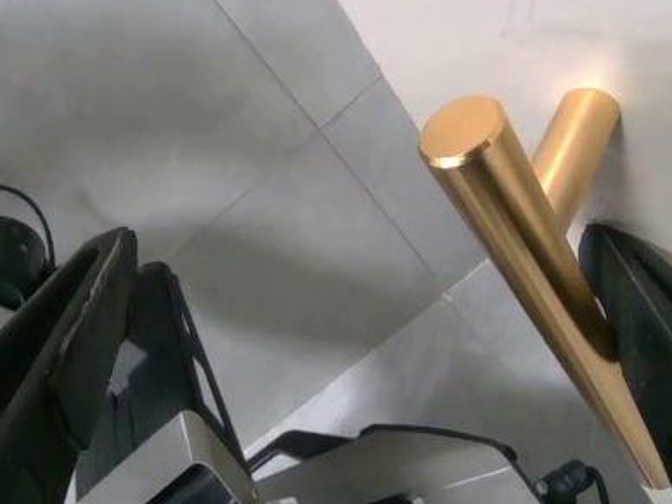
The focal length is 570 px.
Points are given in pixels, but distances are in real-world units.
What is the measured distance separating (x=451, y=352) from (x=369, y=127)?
394 mm

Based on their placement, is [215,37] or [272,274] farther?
[272,274]

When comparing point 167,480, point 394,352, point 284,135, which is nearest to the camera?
point 167,480

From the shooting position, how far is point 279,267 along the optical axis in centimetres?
79.8

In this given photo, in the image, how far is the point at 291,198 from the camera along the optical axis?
726 millimetres

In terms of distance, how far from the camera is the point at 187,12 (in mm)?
556

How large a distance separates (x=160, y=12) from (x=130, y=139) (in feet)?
0.47

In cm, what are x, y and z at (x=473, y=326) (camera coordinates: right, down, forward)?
(21.6, 11.7, 89.2)

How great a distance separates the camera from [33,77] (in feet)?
1.85

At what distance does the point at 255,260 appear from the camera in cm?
78.2

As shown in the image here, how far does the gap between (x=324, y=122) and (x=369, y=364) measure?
466 millimetres

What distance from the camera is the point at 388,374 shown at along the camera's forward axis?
37.01 inches

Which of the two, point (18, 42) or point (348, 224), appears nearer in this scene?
point (18, 42)

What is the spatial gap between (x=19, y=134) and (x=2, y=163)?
0.04 metres

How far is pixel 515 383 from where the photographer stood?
2.686 feet

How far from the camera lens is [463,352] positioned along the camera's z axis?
0.88 m

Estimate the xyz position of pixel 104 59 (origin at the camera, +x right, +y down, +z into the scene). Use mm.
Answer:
(-232, -193, 566)

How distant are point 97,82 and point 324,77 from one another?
239 millimetres

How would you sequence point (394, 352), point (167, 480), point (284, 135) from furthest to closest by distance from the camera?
point (394, 352), point (284, 135), point (167, 480)

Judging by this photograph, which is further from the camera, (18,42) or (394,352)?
(394,352)

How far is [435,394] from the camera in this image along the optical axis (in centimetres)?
87.3

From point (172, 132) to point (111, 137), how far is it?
6.6 cm

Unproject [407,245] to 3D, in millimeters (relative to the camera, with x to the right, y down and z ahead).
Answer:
(104, -9, 815)
